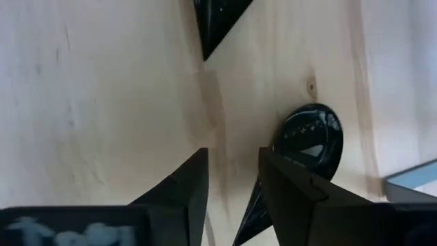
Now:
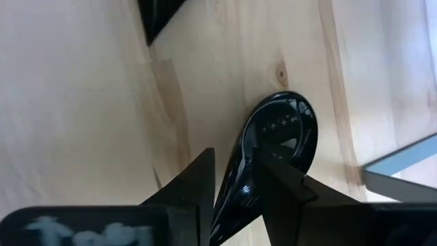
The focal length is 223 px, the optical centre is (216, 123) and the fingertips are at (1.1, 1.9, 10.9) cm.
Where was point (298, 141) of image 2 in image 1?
[322, 151]
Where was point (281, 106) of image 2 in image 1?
[311, 117]
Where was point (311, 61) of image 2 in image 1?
[339, 75]
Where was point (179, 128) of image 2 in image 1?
[218, 135]
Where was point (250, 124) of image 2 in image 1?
[281, 133]
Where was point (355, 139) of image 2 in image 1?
[378, 151]
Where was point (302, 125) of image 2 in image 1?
[328, 135]
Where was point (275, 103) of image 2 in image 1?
[304, 114]
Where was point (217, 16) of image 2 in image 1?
[257, 33]
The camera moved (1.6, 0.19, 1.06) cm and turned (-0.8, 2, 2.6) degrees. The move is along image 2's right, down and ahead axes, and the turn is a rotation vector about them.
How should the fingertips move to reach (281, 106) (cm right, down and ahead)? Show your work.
Same point in image 1: (311, 117)
Lens distortion: small
With the camera's turn undone = (311, 117) rotated by (0.8, -2, -2.6) degrees = (302, 110)
Shift in x = 302 - 281 = 21 px
Pixels from centre = 302 - 216 = 86 px
Depth = (focal length * move right - pixels from centre * move ahead) / shift = (223 * 1.6 - 86 * 1.06) / 21 = (356.8 - 91.16) / 21 = 265.64 / 21 = 12.6 cm
Right of the camera = (x - centre x) * depth / focal length = (281 - 216) * 12.6 / 223 = 3.7 cm
Down from the camera = (y - centre y) * depth / focal length = (106 - 123) * 12.6 / 223 = -1.0 cm
Offset = (right, down, depth) - fingertips = (3.7, -1.0, 12.6) - (1.1, 1.9, 10.9) = (2.6, -2.9, 1.7) cm
Between the fingers? no
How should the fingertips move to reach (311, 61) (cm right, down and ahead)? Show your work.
Same point in image 1: (339, 75)
Lens distortion: small
With the camera's turn undone = (339, 75) rotated by (0.8, -2, -2.6) degrees = (327, 67)
Shift in x = 327 - 311 = 16 px
Pixels from centre = 327 - 216 = 111 px
Depth = (focal length * move right - pixels from centre * move ahead) / shift = (223 * 1.6 - 111 * 1.06) / 16 = (356.8 - 117.66) / 16 = 239.14 / 16 = 14.9 cm
Right of the camera = (x - centre x) * depth / focal length = (311 - 216) * 14.9 / 223 = 6.3 cm
Down from the camera = (y - centre y) * depth / focal length = (61 - 123) * 14.9 / 223 = -4.1 cm
Offset = (right, down, depth) - fingertips = (6.3, -4.1, 14.9) - (1.1, 1.9, 10.9) = (5.2, -6.0, 4.0) cm
Between the fingers? no
